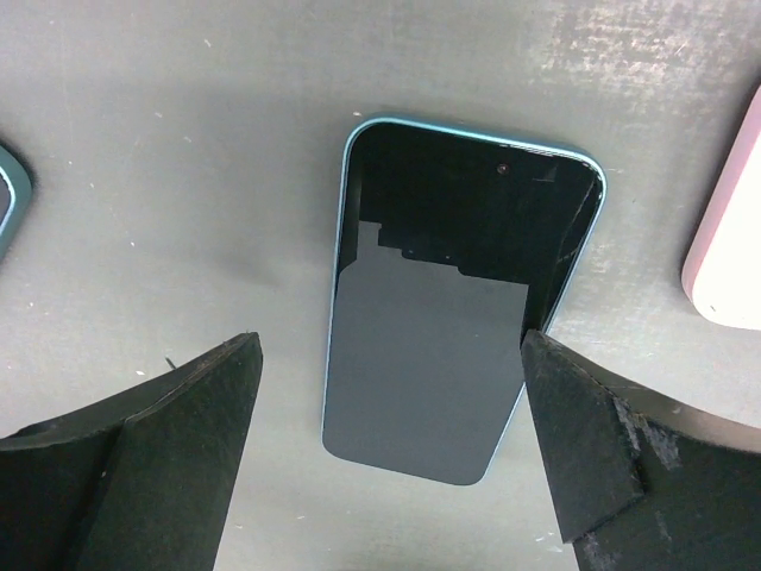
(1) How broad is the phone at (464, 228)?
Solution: 7.0 centimeters
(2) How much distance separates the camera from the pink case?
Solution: 13.0 centimeters
